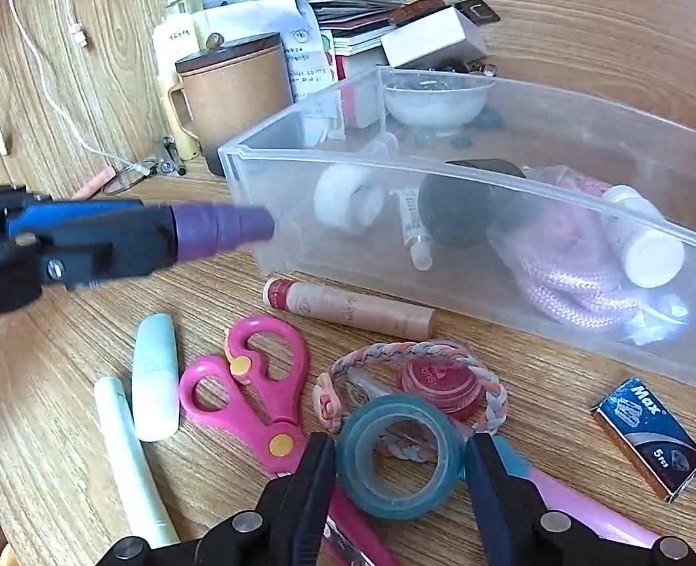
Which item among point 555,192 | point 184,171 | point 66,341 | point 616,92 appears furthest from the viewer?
point 184,171

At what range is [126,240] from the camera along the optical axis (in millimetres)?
115

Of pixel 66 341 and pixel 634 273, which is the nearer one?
pixel 634 273

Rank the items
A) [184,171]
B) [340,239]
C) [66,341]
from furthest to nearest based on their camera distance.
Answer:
[184,171]
[66,341]
[340,239]

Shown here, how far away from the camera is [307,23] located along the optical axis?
281 mm

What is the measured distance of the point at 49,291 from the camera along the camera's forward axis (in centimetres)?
27.3

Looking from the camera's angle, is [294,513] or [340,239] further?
[340,239]

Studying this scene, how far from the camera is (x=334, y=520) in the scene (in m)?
0.113

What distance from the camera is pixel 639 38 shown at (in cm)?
23.4

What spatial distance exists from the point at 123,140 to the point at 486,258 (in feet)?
1.502

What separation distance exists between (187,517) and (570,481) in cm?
14.3

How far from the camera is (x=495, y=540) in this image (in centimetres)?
6.9

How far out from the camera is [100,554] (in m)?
0.115

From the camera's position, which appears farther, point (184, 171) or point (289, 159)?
point (184, 171)

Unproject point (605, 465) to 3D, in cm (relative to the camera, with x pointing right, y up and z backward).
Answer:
(9.4, -6.4, -11.5)

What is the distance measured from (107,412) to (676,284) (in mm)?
235

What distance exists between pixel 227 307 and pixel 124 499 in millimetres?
114

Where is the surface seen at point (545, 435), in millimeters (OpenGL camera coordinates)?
(73, -55, -130)

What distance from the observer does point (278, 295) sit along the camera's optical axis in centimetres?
19.6

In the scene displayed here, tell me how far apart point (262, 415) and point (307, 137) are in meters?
0.156

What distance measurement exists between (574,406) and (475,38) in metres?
0.315

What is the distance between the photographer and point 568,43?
281 millimetres

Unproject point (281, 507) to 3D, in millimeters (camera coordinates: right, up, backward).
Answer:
(-16, -48, -79)
